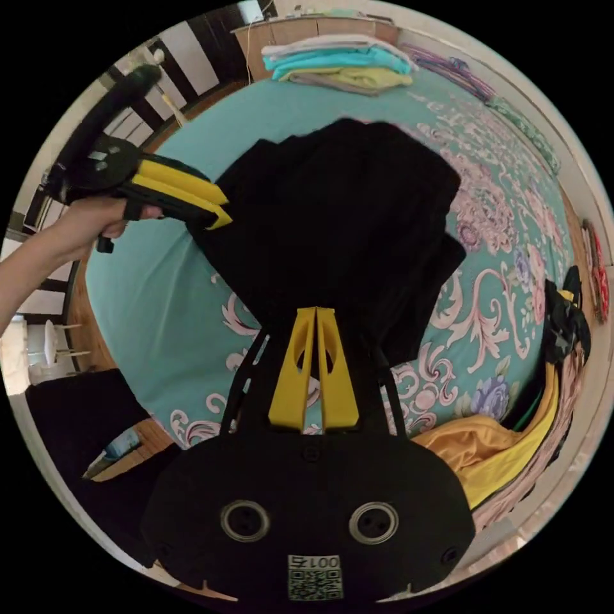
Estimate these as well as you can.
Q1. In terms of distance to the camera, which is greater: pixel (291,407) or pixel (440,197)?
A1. pixel (440,197)

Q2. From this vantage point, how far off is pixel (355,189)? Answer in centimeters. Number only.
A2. 20.7

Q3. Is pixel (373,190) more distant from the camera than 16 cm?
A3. yes

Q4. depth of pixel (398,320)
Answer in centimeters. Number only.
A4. 20.9

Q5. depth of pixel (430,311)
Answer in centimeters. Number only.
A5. 20.6

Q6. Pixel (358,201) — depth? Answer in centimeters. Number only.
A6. 20.7

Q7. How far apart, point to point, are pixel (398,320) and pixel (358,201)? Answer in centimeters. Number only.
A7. 16.4

